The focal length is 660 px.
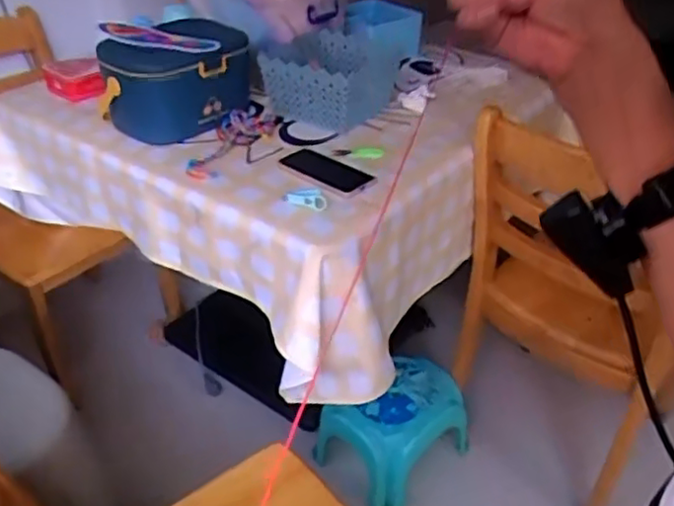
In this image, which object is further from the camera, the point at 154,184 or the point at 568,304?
the point at 568,304

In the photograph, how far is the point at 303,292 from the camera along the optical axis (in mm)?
986

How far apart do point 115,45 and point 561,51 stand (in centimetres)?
101.9

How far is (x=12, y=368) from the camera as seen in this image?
102.2cm

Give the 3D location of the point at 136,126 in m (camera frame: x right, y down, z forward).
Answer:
(-0.382, -0.240, 1.247)

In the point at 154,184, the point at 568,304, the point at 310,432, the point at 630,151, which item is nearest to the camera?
the point at 630,151

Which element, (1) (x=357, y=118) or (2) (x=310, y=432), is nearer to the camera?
(1) (x=357, y=118)

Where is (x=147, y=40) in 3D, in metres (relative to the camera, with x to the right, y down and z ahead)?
(-0.366, -0.410, 1.261)

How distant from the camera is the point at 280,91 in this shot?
4.458 feet

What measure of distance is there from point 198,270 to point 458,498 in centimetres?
93.5

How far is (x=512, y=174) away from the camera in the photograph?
4.679 ft

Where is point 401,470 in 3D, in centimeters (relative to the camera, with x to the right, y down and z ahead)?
(14.6, 49.6, 150.8)

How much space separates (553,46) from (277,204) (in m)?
0.696

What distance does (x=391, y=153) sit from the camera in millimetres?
1276

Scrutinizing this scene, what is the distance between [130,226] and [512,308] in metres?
0.811

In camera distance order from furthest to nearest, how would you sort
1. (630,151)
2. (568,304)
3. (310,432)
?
(310,432) → (568,304) → (630,151)

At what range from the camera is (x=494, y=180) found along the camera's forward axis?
4.623 ft

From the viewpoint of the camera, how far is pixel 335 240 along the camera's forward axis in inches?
39.56

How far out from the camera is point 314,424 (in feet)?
5.577

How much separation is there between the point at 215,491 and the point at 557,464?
1030 mm

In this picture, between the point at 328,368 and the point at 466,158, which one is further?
the point at 466,158

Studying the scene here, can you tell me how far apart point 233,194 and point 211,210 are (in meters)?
0.046

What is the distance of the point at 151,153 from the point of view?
1217mm
